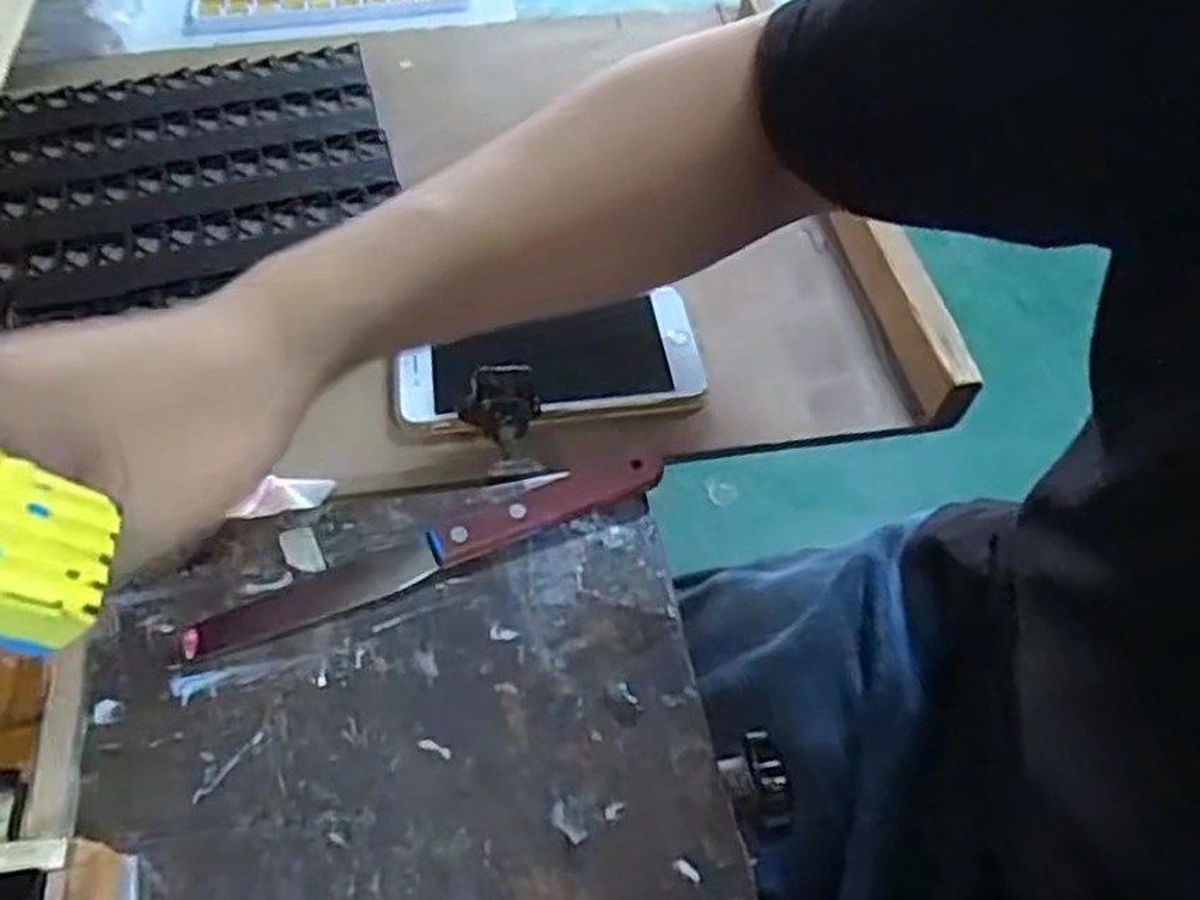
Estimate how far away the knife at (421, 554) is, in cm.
35.0
